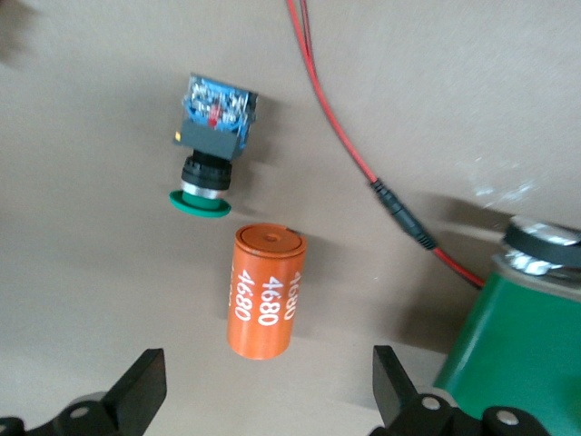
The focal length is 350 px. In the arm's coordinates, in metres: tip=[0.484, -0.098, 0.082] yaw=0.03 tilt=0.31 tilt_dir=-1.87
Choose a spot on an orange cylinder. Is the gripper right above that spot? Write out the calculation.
Orange cylinder: at (266, 293)
Going straight down, the gripper lands at: (285, 289)
Offset right in the image ≈ -0.011 m
Offset up in the image ≈ -0.002 m
Image right, in the arm's axes = (cos(yaw), sin(yaw)) = (cos(0.03), sin(0.03)) = (1.000, 0.030)
Image up, in the arm's axes = (-sin(yaw), cos(yaw)) = (-0.030, 1.000)
Move = offset right × image right + offset up × image up = -0.011 × (1.000, 0.030) + (-0.002) × (-0.030, 1.000) = (-0.011, -0.002) m
New position = tip + move = (0.484, -0.098) + (-0.011, -0.002) = (0.473, -0.100) m
Distance to move = √((-0.011)² + (-0.002)²) = 0.011 m
Lined up (within 0.02 m)? 0.011 < 0.02, so yes
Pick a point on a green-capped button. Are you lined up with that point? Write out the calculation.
Green-capped button: at (211, 146)
Going straight down, the gripper lands at: (285, 289)
Offset right in the image ≈ -0.040 m
Offset up in the image ≈ 0.085 m
Image right, in the arm's axes = (cos(yaw), sin(yaw)) = (cos(0.03), sin(0.03)) = (1.000, 0.030)
Image up, in the arm's axes = (-sin(yaw), cos(yaw)) = (-0.030, 1.000)
Move = offset right × image right + offset up × image up = -0.040 × (1.000, 0.030) + 0.085 × (-0.030, 1.000) = (-0.043, 0.084) m
New position = tip + move = (0.484, -0.098) + (-0.043, 0.084) = (0.441, -0.014) m
Distance to move = √((-0.043)² + 0.084²) = 0.094 m
Lined up (within 0.02 m)? 0.094 ≥ 0.02, so no
